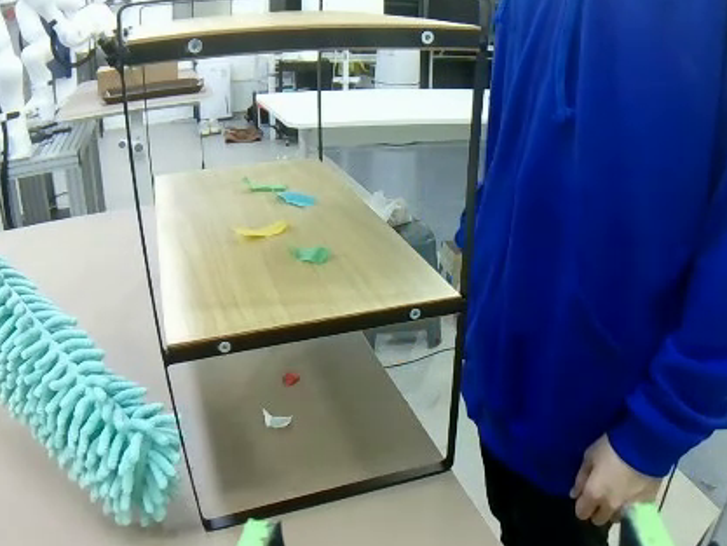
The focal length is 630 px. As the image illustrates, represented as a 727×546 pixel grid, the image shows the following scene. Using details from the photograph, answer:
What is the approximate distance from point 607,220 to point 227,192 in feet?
1.255

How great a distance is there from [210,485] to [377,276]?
0.219m

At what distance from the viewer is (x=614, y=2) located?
1.352 feet

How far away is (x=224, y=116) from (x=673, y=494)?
533.6cm

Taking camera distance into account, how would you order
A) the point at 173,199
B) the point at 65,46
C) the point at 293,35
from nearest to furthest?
the point at 293,35 < the point at 173,199 < the point at 65,46

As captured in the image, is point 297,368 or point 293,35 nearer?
point 293,35

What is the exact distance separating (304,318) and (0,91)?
2.119m

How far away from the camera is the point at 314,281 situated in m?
0.451

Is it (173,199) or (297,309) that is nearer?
(297,309)

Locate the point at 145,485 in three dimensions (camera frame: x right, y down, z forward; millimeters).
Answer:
(-153, 142, 398)

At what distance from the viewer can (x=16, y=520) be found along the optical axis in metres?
0.436

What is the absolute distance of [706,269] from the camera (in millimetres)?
421

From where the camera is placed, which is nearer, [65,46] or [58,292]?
[58,292]

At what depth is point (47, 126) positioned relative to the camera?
246.1cm

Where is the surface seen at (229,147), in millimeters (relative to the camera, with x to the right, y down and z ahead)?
(-1152, -1082, 5246)

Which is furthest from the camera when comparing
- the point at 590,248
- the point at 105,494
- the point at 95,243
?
the point at 95,243

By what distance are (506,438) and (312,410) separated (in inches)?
8.78

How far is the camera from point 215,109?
5776 mm

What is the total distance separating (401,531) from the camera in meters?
0.441

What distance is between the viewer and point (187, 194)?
0.648m

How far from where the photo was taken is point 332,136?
1.824m

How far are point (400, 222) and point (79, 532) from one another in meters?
2.015

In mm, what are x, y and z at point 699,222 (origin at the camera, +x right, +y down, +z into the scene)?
(255, -44, 432)
